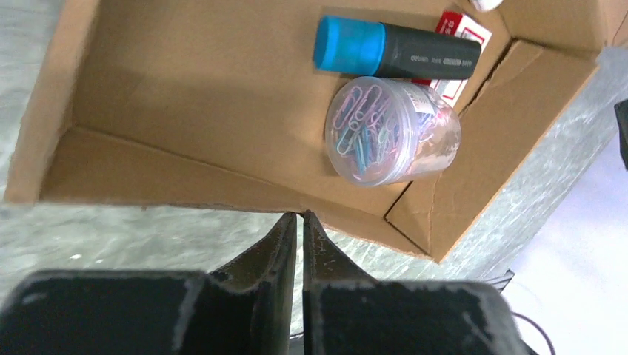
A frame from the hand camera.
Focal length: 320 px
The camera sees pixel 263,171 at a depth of 18.9 centimetres.
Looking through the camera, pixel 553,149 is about 43.5 centimetres away.
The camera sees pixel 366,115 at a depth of 17.2 centimetres.
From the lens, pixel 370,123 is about 17.1 centimetres away.
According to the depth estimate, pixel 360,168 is 17.9 centimetres from the camera.
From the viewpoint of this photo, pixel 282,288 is 9.2 centimetres away.
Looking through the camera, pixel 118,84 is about 13.0 centimetres away.
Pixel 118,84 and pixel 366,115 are 11.7 centimetres apart.
